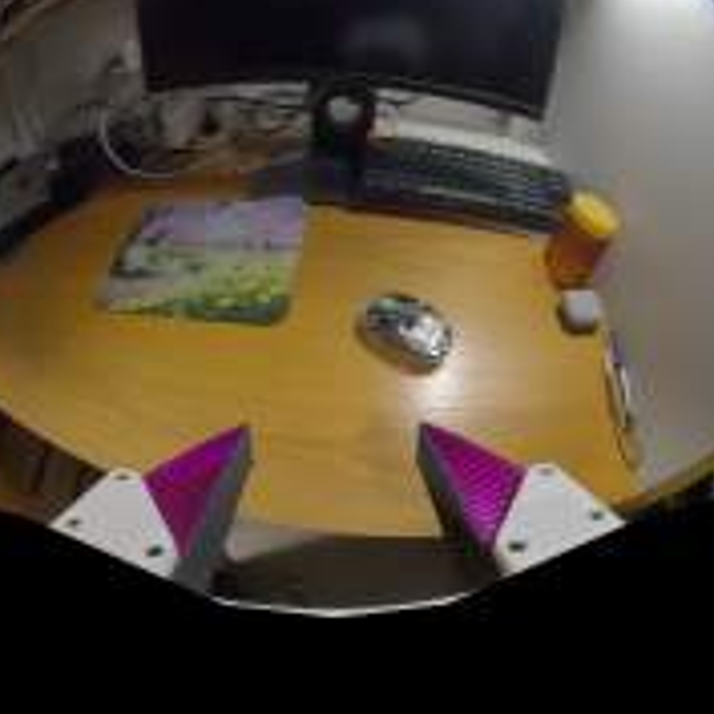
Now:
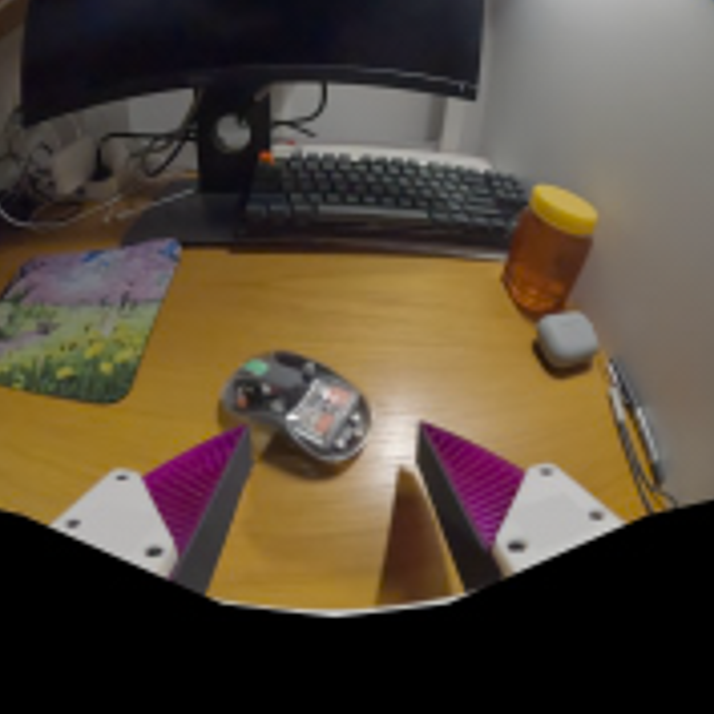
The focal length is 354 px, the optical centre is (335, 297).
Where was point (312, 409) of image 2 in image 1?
[421, 330]
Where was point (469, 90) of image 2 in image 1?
[537, 114]
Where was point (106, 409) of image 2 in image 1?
[270, 329]
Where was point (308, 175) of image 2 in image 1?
[408, 157]
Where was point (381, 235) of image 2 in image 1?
[460, 211]
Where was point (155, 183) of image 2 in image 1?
[264, 140]
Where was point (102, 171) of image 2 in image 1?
[211, 126]
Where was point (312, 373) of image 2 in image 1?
[421, 308]
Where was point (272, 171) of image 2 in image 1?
[380, 150]
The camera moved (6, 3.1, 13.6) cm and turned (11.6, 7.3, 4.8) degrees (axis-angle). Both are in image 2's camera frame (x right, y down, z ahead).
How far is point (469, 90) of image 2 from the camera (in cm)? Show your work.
In image 1: (537, 114)
Lens distortion: too large to triangulate
Estimated depth: about 29.6 cm
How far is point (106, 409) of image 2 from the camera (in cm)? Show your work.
In image 1: (270, 329)
Lens distortion: too large to triangulate
Estimated depth: about 21.3 cm
